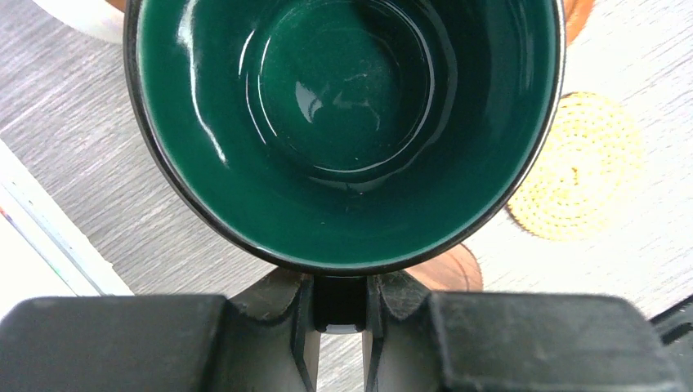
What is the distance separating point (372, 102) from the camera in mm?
150

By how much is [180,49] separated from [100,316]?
8.5 centimetres

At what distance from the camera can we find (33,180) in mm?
221

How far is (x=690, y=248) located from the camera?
0.26 m

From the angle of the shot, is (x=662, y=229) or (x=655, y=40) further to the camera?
(x=662, y=229)

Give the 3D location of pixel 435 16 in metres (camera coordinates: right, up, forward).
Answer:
(0.033, 0.066, 0.128)

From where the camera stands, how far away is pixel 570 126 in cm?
23.4

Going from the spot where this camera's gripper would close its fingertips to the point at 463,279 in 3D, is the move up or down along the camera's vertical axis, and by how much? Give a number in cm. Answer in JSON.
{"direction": "down", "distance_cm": 3.9}

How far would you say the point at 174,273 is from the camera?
0.783 feet

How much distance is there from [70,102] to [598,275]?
0.38 m

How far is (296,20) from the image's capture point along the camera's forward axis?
0.14m

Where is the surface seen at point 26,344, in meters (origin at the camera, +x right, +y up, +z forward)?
(-0.028, -0.013, 0.031)

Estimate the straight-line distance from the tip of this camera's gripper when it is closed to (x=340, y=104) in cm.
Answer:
5.8

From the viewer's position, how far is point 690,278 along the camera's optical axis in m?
0.26

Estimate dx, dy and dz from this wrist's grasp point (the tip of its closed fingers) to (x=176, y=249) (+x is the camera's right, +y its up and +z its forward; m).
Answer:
(-0.112, -0.016, 0.086)

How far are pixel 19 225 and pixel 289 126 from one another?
21.0 cm

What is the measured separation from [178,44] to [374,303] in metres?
0.09

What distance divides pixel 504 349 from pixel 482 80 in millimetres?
97

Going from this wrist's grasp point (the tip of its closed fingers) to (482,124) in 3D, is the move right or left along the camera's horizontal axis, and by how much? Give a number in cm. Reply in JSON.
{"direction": "right", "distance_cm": 4.3}

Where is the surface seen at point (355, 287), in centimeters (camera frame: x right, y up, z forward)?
(0.3, -2.6, 10.5)

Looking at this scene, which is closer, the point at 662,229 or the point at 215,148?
the point at 215,148

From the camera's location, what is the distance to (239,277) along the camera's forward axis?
24.2 cm

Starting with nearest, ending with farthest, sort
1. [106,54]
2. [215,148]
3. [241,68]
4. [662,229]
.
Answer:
1. [215,148]
2. [241,68]
3. [106,54]
4. [662,229]

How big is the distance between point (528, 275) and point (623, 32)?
17.3cm

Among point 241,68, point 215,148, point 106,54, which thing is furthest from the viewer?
point 106,54

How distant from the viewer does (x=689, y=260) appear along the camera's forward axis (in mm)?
261

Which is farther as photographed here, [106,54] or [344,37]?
[106,54]
